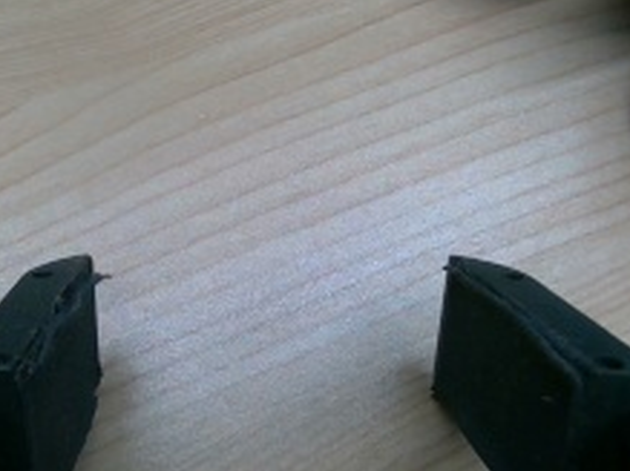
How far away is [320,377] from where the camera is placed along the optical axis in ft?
0.354

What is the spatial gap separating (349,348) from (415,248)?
1.02 inches

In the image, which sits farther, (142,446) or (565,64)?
(565,64)

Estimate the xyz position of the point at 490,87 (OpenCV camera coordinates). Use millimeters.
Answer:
(39, -34, 153)

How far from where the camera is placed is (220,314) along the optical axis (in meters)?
0.112

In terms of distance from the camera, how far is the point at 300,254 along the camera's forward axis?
12.1 centimetres

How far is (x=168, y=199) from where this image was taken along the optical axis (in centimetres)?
12.4

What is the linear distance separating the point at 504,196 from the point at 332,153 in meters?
0.036

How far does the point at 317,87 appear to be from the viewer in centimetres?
14.6

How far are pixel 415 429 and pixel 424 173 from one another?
0.055 metres

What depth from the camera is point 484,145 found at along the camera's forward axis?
0.143 metres

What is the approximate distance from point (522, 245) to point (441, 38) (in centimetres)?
6.0

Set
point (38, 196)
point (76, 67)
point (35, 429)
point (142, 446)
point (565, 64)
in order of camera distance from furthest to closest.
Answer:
point (565, 64)
point (76, 67)
point (38, 196)
point (142, 446)
point (35, 429)

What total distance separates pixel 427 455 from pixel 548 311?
1.51 inches

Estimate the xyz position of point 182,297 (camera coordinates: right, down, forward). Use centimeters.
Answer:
(-2.4, 1.1, 11.2)

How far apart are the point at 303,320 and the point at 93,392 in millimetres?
40

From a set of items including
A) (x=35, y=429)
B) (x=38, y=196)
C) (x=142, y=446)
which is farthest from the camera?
(x=38, y=196)

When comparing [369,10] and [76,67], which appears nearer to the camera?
[76,67]

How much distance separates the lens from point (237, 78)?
0.145 m

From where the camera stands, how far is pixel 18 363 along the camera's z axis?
0.202 feet

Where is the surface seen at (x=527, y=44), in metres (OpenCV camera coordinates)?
(0.050, -0.046, 0.163)

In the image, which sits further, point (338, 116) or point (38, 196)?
point (338, 116)

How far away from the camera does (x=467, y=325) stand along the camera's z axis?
0.086 m
